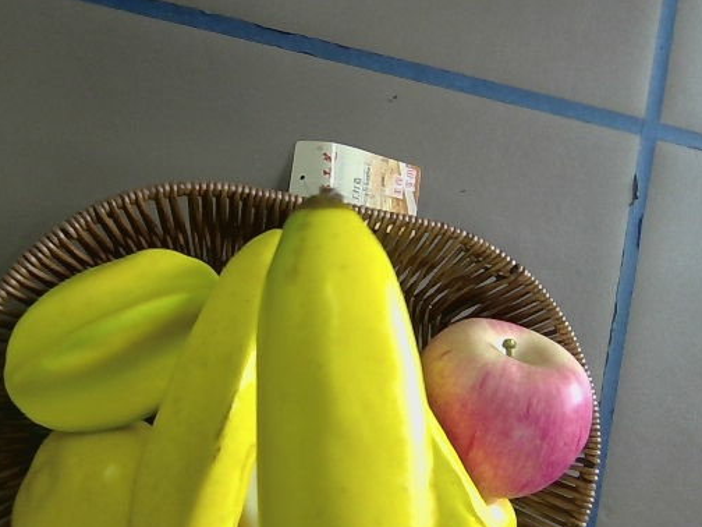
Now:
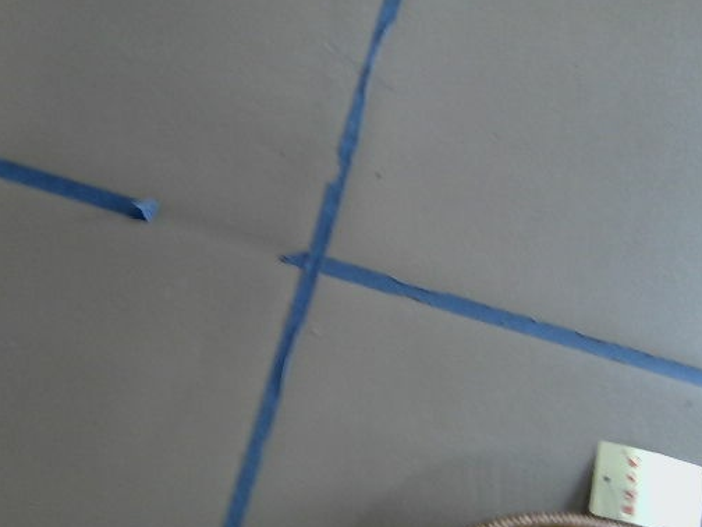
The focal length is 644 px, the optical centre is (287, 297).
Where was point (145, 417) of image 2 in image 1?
out of view
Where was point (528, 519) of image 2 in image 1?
[168, 188]
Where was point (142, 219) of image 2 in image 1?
out of view
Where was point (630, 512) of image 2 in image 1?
hidden
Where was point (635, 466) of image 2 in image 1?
[331, 160]
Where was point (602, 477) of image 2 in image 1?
[298, 176]
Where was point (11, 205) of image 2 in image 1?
out of view
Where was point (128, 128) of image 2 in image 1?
out of view
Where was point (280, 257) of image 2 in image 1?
out of view
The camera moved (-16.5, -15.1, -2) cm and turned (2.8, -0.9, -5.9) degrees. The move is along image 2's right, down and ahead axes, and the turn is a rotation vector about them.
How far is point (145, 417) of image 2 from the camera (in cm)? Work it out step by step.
In image 1: out of view, so can't triangulate
Estimated depth: about 33.7 cm
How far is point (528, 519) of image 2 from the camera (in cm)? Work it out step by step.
In image 1: (168, 188)
Lens distortion: small
Corrected for the turn = (168, 188) rotated by (-2.8, 0.9, 5.9) degrees = (189, 209)
Disparity in x = 189 - 528 = -339 px
Pixels from centre = 189 - 287 = -98 px
Depth = (focal length * move right - pixels from centre * move ahead) / disparity = (644 * (-16.5) - (-98) * (-2)) / (-339) = (-10626 - 196) / (-339) = -10822 / (-339) = 31.9 cm
